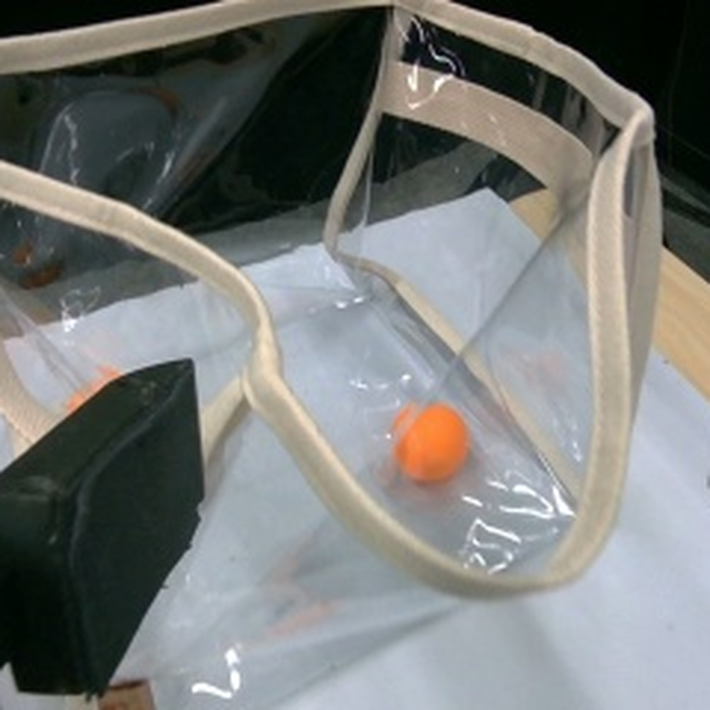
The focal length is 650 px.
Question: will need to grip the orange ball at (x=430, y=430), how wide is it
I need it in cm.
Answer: approx. 3.5 cm

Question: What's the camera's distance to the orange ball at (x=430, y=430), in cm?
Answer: approx. 31.7 cm

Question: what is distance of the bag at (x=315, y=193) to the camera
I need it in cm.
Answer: approx. 35.8 cm

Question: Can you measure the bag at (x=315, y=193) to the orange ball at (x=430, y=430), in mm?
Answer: approx. 147 mm

